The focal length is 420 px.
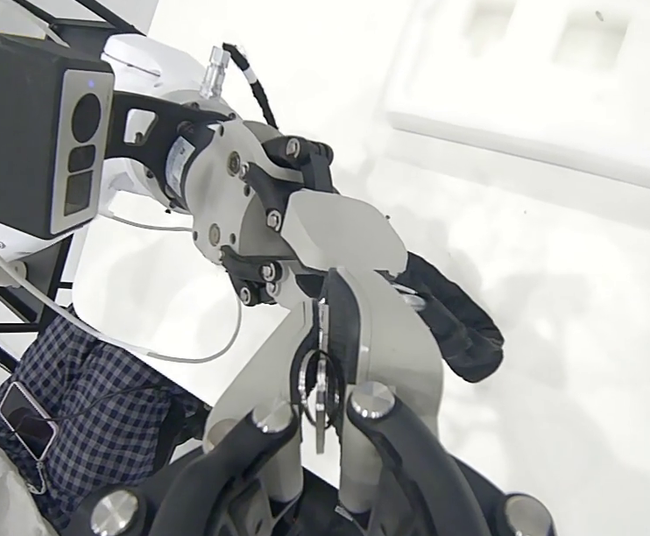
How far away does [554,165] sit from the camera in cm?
38.3

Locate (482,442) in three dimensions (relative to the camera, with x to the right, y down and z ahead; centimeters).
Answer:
(14.8, 16.6, 38.2)

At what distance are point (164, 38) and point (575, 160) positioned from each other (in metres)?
0.58

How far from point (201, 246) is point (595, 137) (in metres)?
0.33

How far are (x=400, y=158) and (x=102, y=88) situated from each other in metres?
0.33

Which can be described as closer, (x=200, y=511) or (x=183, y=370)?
(x=200, y=511)

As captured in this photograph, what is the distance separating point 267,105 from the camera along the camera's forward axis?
307mm

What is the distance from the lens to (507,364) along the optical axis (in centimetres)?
38.1

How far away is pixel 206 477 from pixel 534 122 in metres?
0.39

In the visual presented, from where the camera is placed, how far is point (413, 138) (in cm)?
44.7

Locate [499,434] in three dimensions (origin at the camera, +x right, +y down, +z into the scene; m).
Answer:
(0.162, 0.156, 0.376)

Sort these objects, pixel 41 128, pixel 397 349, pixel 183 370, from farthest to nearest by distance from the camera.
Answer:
pixel 183 370, pixel 41 128, pixel 397 349

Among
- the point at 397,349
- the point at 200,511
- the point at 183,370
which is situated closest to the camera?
the point at 200,511

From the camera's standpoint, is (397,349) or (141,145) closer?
(397,349)

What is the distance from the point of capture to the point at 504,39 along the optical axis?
387 millimetres

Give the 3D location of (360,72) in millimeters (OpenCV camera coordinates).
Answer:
(37, -221, 480)

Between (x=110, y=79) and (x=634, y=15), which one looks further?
(x=634, y=15)

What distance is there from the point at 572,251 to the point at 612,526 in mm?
242

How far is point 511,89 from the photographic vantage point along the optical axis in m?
0.38

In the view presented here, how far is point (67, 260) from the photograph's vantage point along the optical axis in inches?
40.85

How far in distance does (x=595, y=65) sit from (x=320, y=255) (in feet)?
1.14

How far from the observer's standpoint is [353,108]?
48.0 cm

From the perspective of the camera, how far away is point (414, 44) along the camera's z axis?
418 mm
